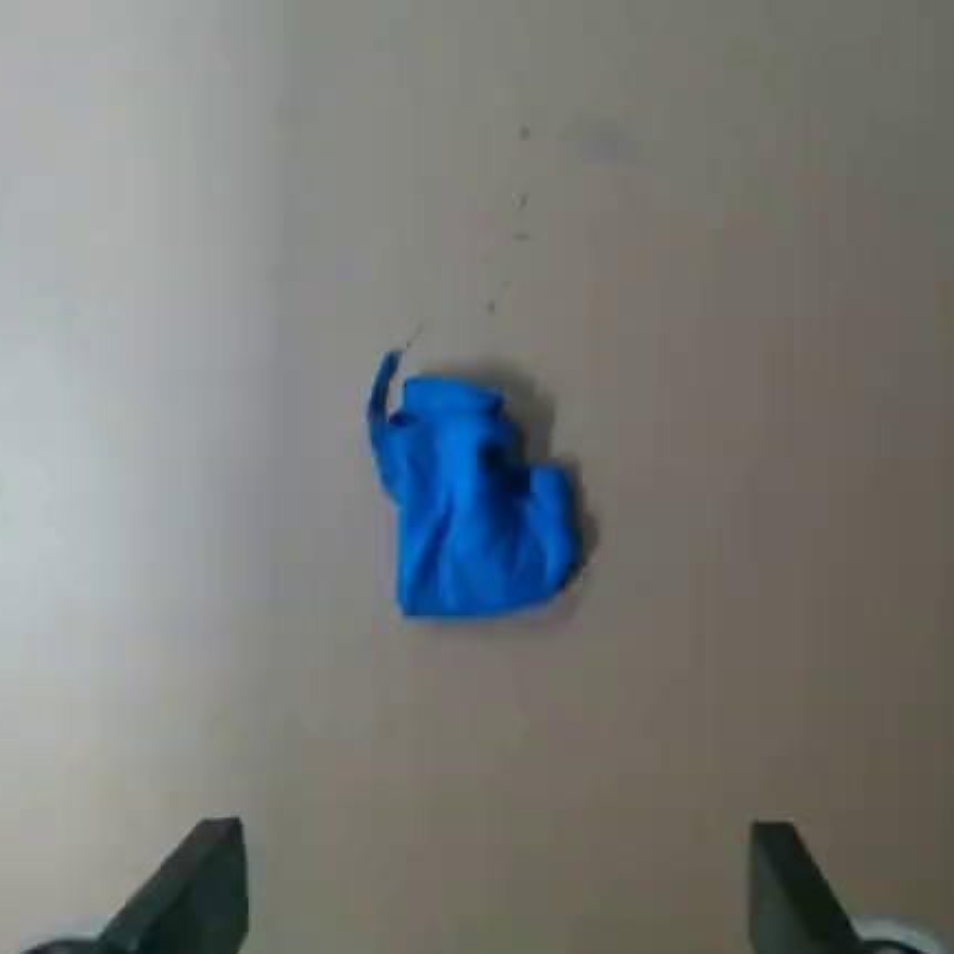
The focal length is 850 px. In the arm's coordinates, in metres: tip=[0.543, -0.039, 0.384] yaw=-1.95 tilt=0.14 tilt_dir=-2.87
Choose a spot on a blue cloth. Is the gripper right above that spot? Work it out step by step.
Blue cloth: at (486, 522)
Spot straight below the gripper: (486, 494)
Error right in the image ≈ 0.000 m
Error up in the image ≈ -0.017 m
Image right, in the arm's axes = (cos(yaw), sin(yaw)) = (cos(-1.95), sin(-1.95)) = (-0.370, -0.929)
Image up, in the arm's axes = (-sin(yaw), cos(yaw)) = (0.929, -0.370)
Move = error right · image right + error up · image up = 0.000 · (-0.370, -0.929) + (-0.017) · (0.929, -0.370) = (-0.016, 0.006) m
Goal = tip + move = (0.543, -0.039) + (-0.016, 0.006) = (0.527, -0.033) m
Distance to move = √((-0.016)² + 0.006²) = 0.017 m
Lined up (within 0.02 m)? 0.017 < 0.02, so yes
